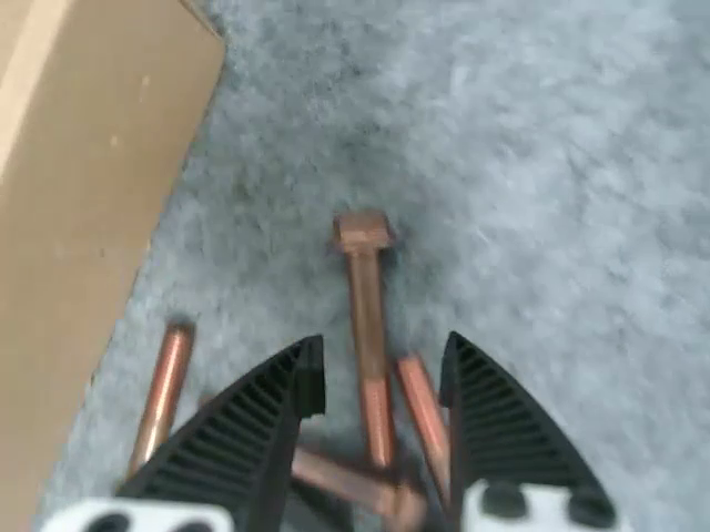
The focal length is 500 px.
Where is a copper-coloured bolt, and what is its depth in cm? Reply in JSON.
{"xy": [363, 233], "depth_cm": 14.3}
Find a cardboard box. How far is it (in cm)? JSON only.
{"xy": [107, 80], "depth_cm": 10.9}
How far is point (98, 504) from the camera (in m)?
0.074
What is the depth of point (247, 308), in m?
0.162
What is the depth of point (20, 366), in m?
0.122
